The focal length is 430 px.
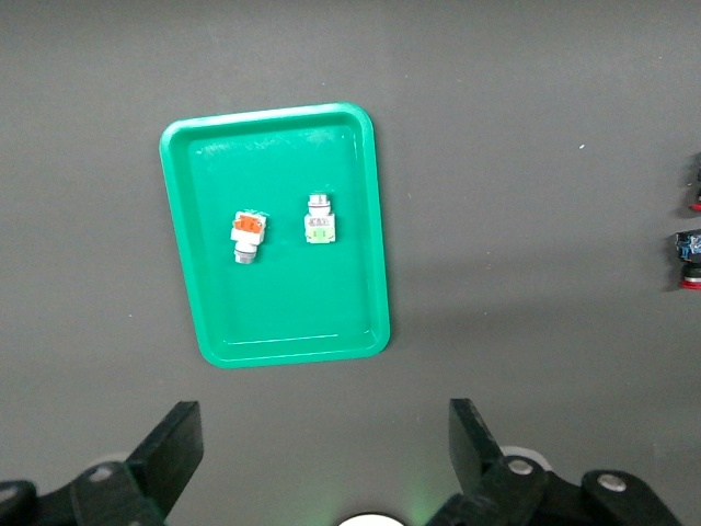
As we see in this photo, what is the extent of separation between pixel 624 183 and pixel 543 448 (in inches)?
15.97

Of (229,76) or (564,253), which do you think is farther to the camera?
(564,253)

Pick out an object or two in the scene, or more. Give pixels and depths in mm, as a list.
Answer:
- bright green tray [285, 306]: 596 mm
- green-faced white button [320, 219]: 537 mm
- orange-faced white switch [246, 233]: 545 mm

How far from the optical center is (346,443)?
65.0 centimetres

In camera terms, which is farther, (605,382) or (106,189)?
(605,382)

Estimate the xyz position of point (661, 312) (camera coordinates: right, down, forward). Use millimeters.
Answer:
(433, 64, 592)

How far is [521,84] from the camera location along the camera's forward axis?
521 millimetres

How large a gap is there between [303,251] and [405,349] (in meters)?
0.201

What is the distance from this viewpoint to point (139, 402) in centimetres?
63.8

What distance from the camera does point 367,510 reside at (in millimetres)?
681

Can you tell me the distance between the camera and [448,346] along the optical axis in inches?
23.97

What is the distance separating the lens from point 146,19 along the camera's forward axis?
1.666ft

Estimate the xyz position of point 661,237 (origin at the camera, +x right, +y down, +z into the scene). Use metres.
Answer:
(0.413, -0.041, 0.566)

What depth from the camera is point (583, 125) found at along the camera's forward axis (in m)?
0.532

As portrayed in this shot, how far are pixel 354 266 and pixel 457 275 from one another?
0.142 m

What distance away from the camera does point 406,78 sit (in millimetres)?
521

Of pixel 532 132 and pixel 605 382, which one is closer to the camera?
pixel 532 132

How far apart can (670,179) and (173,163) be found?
25.04 inches
